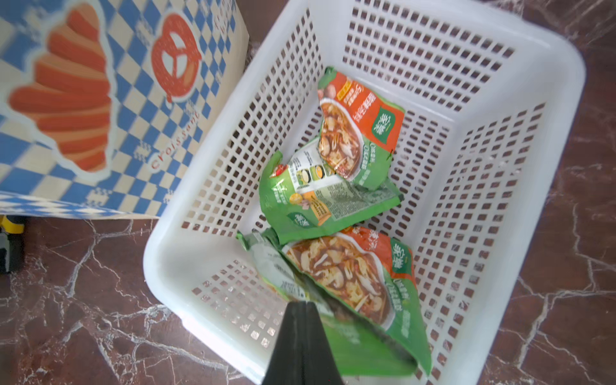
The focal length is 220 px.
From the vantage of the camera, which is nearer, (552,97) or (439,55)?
(552,97)

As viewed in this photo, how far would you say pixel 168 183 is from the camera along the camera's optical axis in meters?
0.183

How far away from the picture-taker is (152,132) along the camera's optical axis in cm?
15.0

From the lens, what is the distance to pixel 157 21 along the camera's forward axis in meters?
0.131

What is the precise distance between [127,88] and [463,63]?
30.2 cm

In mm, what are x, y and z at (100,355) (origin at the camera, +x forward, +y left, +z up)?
(275, 257, -198)

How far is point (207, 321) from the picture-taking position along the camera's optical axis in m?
0.174

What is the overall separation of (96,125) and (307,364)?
14.6 centimetres

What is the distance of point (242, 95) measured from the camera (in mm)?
206

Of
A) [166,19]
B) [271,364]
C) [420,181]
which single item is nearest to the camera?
[271,364]

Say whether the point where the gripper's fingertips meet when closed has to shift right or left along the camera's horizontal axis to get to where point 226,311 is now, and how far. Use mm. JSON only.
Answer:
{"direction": "left", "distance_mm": 68}

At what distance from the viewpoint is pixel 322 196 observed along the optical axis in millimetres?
267

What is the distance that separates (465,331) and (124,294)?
381 mm

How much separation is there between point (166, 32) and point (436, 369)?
29.7 cm

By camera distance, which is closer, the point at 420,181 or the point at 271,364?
the point at 271,364

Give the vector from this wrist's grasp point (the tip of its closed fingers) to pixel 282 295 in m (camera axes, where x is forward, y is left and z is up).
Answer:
(0.110, 0.019, -0.043)

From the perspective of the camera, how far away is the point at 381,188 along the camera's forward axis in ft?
0.875

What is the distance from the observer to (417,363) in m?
0.171

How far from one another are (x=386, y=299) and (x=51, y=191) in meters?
0.240

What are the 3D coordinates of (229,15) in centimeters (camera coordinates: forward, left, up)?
(21.4, 7.2, 16.1)

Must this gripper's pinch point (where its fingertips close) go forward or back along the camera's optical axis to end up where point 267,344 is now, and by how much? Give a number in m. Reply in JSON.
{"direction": "forward", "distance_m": 0.084}

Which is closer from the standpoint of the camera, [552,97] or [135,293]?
[552,97]

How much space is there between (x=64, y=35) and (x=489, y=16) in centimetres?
30.5

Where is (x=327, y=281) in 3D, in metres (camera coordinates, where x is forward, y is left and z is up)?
(0.210, -0.024, -0.084)

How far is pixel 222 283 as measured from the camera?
0.219m

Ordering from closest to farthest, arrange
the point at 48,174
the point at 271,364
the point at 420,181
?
the point at 271,364 < the point at 48,174 < the point at 420,181

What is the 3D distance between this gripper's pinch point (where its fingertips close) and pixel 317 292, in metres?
0.118
